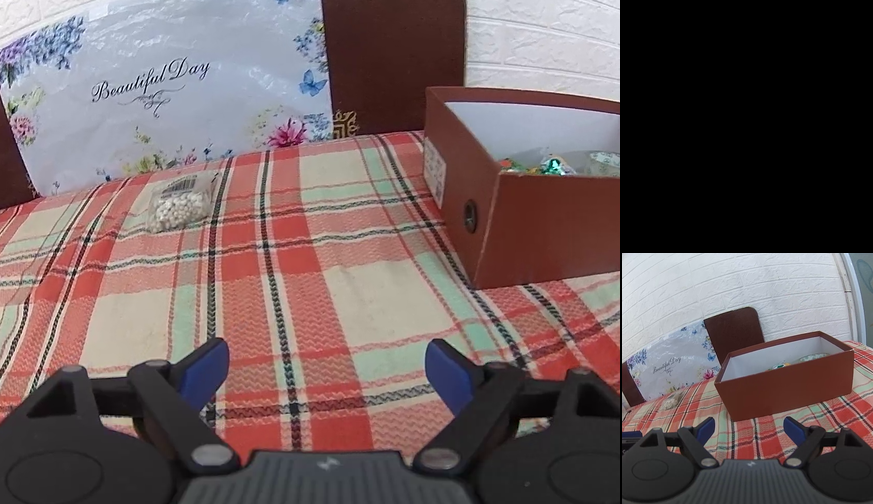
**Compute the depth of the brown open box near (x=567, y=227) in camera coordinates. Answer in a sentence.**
The brown open box near (x=567, y=227) has a depth from the camera of 0.232 metres.

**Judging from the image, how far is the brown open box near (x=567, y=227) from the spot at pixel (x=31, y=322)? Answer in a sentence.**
The estimated distance from the spot at pixel (x=31, y=322) to the brown open box near (x=567, y=227) is 0.446 metres.

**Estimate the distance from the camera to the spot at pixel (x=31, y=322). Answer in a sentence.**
Relative to the camera, the spot at pixel (x=31, y=322) sits at a depth of 0.276 metres.

